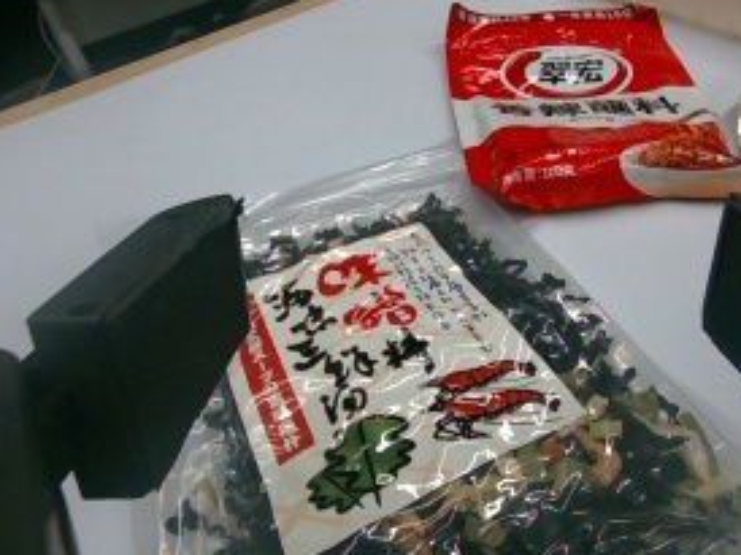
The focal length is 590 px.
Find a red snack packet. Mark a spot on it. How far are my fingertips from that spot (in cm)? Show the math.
Where the fingertips would meet: pixel (466, 229), depth ≈ 10.8 cm
Red snack packet: pixel (590, 131), depth ≈ 31.8 cm
Forward = object depth − fingertip depth = 31.8 − 10.8 = 21.0 cm
Right of the fingertips ≈ 7.7 cm
Down from the fingertips ≈ -6.2 cm
Total distance = √(forward² + right² + down²) = √(21.0² + 7.7² + (-6.2)²) = 23.2 cm
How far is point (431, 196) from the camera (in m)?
0.299
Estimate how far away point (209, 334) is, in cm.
8.8
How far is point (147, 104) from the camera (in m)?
0.409
